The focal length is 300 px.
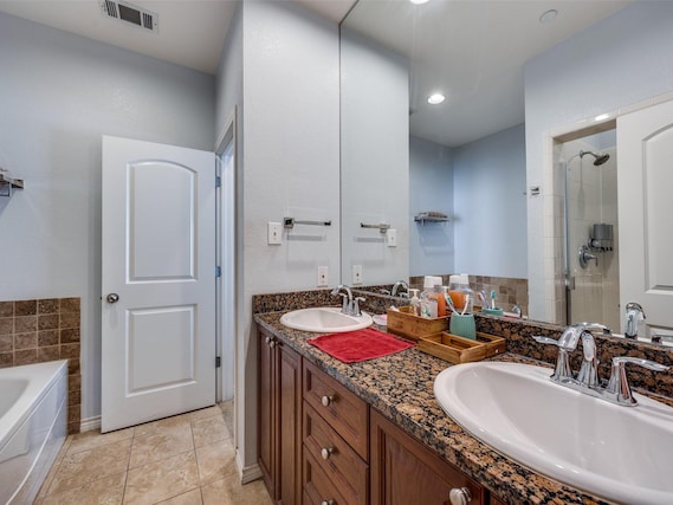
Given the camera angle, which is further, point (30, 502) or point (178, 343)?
point (178, 343)

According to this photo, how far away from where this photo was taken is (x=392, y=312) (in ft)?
4.09

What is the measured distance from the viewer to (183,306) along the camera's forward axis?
7.35 feet

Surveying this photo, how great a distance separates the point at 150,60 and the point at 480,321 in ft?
9.30

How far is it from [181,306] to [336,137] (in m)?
1.65

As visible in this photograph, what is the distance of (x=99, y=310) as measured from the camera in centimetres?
211

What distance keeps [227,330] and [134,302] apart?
26.5 inches

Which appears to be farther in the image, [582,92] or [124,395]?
[124,395]

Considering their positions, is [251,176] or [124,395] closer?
[251,176]

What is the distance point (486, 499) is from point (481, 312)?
74cm

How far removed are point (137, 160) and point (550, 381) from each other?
8.36 ft

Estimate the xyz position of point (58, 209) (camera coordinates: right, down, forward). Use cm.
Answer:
(-181, -28, 200)

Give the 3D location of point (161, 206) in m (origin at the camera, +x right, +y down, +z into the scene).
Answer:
(-1.26, -0.33, 2.18)

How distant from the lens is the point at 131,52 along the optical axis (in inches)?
87.4

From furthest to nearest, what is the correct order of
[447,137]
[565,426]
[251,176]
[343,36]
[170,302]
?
[170,302] → [343,36] → [251,176] → [447,137] → [565,426]

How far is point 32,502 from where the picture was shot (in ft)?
4.75

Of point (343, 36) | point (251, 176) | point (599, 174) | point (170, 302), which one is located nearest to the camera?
point (599, 174)

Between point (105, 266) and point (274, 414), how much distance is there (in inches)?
61.0

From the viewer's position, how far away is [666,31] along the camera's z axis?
70 cm

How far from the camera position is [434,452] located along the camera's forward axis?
57 cm

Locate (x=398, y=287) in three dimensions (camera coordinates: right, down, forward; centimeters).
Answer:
(34, 19, 159)

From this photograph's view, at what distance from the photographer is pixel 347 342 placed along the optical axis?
1135 millimetres

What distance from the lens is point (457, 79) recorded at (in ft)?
4.45
